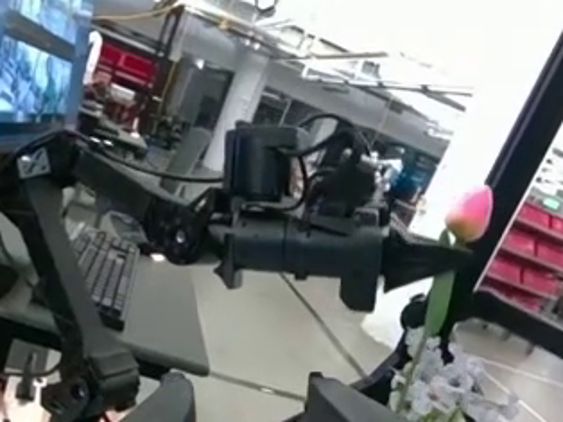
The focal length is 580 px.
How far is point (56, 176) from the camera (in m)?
0.631
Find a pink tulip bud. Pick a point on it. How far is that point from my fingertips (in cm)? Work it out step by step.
Where the fingertips would meet: at (256, 399), depth ≈ 11.0 cm
Pink tulip bud: at (467, 221), depth ≈ 46.4 cm
Forward = object depth - fingertip depth = 46.4 - 11.0 = 35.4 cm
Right of the fingertips ≈ 20.2 cm
Down from the fingertips ≈ -8.0 cm
Distance = sqrt(forward^2 + right^2 + down^2) = sqrt(35.4^2 + 20.2^2 + (-8.0)^2) = 41.5 cm
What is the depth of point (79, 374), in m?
0.632
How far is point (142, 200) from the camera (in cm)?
56.3
